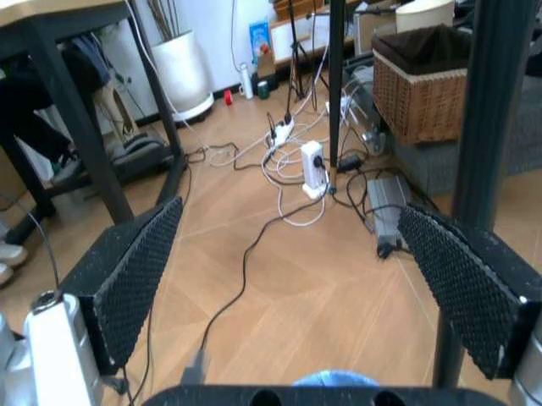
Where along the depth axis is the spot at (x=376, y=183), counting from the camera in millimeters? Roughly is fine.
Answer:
The spot at (x=376, y=183) appears at a camera distance of 1033 millimeters.
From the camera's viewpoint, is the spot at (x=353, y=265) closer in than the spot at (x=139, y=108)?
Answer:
yep
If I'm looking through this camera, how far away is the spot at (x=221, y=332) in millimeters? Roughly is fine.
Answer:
The estimated depth of the spot at (x=221, y=332) from the camera is 822 millimeters.
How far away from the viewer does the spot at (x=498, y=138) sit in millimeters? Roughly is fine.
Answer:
The range from the camera to the spot at (x=498, y=138) is 286 millimeters.
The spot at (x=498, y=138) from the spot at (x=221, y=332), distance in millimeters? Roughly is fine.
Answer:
Going straight from the spot at (x=498, y=138) to the spot at (x=221, y=332) covers 744 millimeters.
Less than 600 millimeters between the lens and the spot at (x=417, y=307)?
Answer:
nope
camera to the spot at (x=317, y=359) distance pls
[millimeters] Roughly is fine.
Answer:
By my estimate, the spot at (x=317, y=359) is 696 millimeters from the camera.
